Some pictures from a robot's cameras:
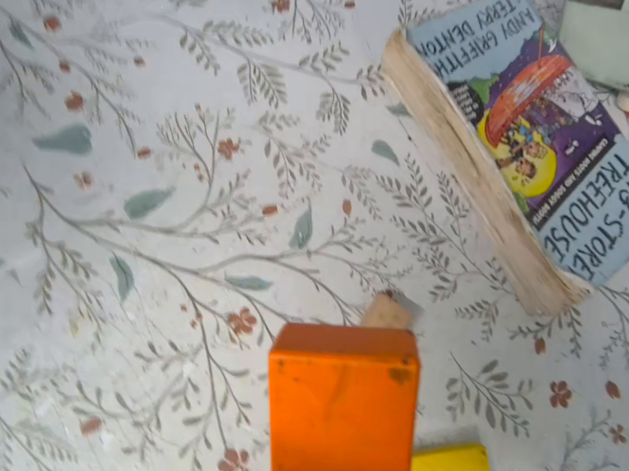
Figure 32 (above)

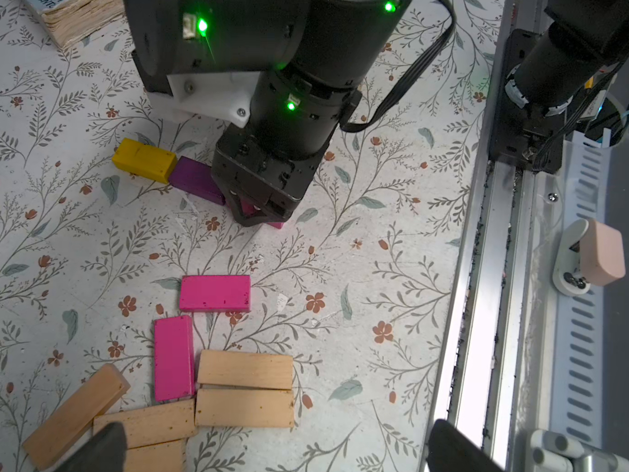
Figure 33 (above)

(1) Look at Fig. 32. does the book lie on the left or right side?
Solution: Right
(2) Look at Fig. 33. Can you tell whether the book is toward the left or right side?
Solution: Left
